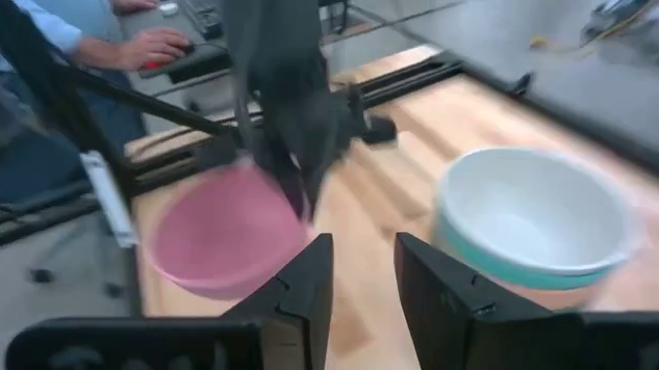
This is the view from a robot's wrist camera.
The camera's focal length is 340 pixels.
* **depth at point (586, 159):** 21.3 in
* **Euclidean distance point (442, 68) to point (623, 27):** 122.2 in
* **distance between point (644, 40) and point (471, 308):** 145.8 in
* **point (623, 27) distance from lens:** 108.4 in
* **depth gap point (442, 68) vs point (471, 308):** 28.0 in
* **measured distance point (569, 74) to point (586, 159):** 93.0 in
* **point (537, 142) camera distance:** 22.9 in
